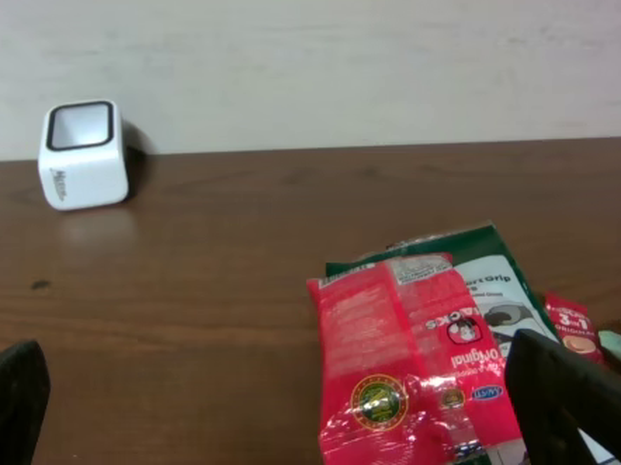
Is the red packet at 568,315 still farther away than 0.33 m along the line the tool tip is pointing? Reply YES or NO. NO.
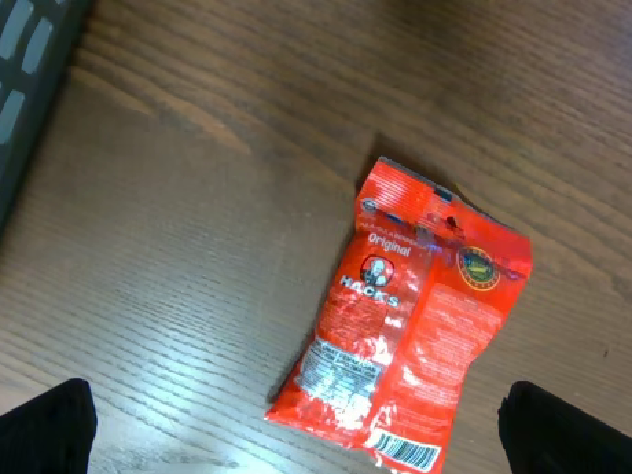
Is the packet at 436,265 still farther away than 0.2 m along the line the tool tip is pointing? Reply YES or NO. NO.
